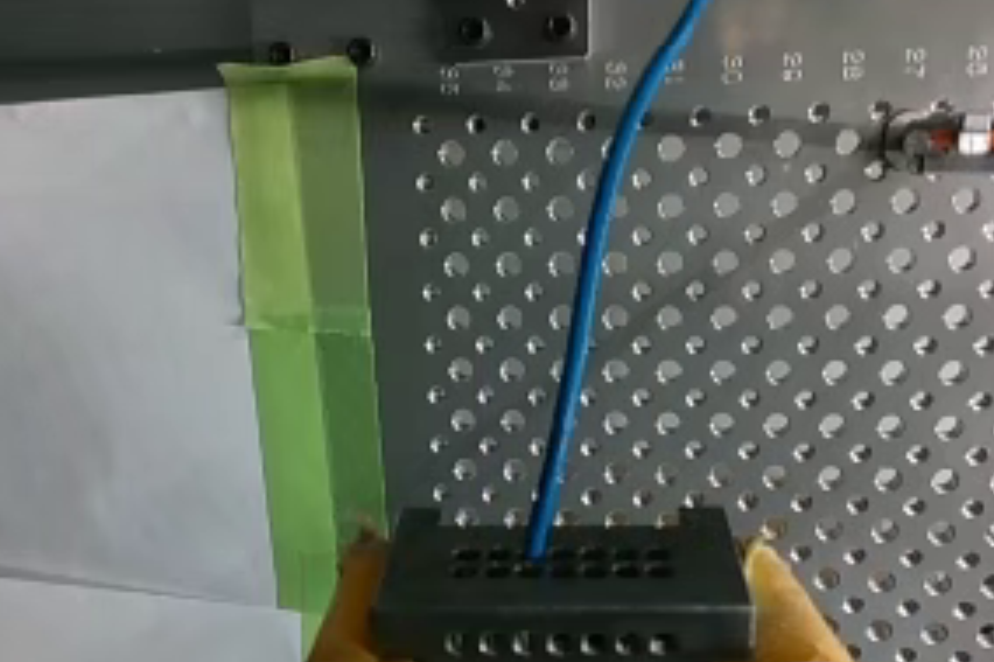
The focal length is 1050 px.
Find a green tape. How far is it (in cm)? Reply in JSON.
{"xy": [295, 103], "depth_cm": 38.9}
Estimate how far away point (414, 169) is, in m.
0.388
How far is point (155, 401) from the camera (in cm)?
43.0
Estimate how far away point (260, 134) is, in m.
0.394
